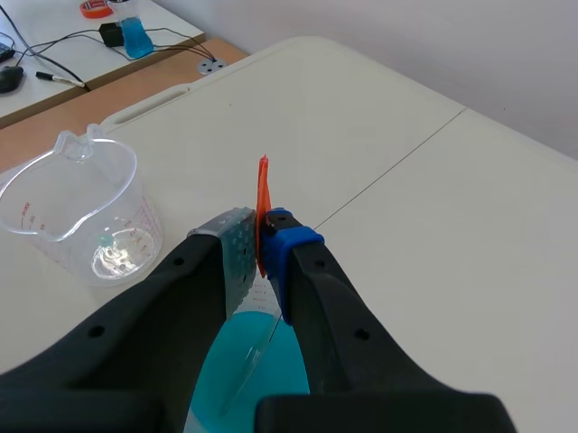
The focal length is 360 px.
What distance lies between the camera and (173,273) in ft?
0.274

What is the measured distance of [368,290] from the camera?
0.279 m

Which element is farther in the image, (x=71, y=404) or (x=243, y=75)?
(x=243, y=75)

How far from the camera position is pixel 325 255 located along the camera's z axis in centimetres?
9.6

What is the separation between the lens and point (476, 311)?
266mm

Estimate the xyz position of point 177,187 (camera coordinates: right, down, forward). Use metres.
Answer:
(-0.115, -0.027, 0.348)

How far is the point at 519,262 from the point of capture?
0.950ft

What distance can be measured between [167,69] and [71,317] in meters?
0.763

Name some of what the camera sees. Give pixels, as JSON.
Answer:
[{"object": "orange handle", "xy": [263, 193]}]

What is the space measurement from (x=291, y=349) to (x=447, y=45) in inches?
19.94

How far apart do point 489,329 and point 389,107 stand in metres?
0.264

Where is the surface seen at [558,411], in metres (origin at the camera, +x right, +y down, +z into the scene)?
(0.172, 0.128, 0.227)

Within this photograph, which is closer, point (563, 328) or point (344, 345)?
point (344, 345)

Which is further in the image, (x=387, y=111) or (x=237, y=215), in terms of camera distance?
(x=387, y=111)

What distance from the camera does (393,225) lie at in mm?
315

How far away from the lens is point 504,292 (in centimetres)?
27.5

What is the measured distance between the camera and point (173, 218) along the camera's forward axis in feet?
1.069

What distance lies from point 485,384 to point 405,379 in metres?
0.231
